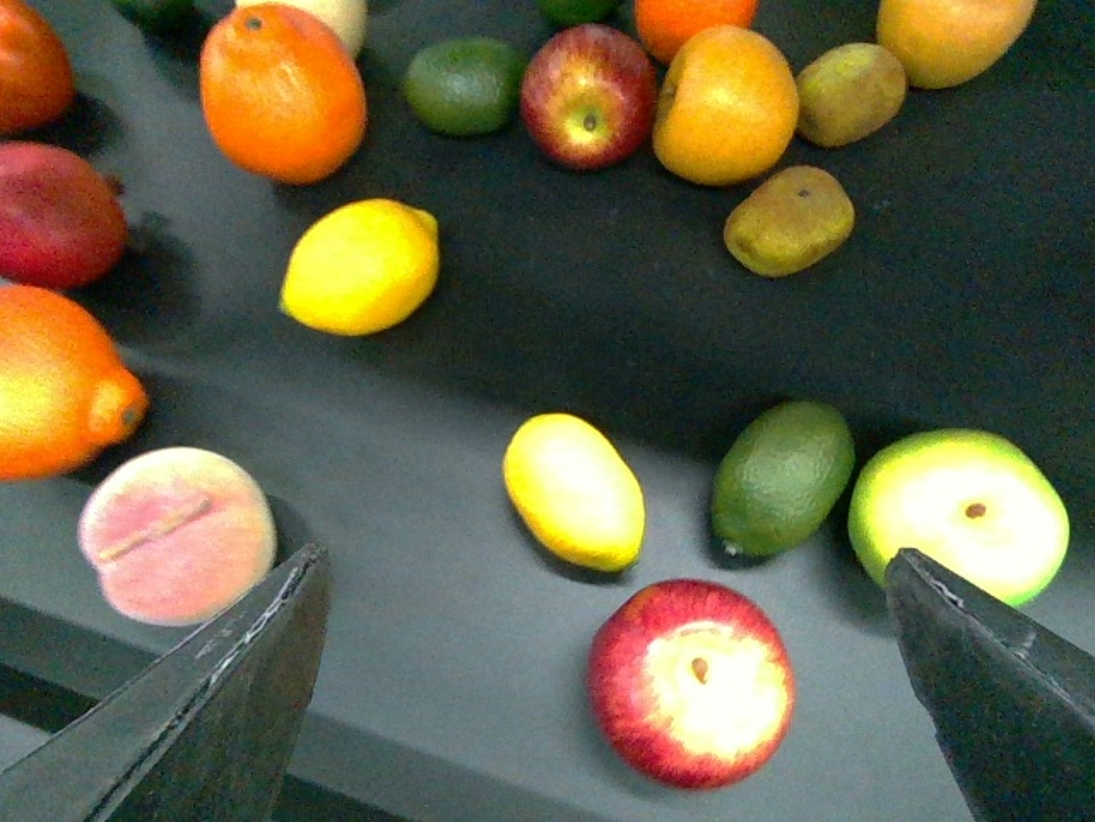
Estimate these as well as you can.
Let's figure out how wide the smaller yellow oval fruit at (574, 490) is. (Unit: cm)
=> 5.7 cm.
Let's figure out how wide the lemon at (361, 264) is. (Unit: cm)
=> 7.4 cm.
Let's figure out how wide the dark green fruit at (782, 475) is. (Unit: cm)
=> 5.4 cm.
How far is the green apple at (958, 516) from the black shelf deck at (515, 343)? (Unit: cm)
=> 23.8 cm.
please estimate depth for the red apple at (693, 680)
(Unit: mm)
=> 269 mm.
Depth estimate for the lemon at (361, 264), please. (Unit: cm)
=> 34.4 cm.
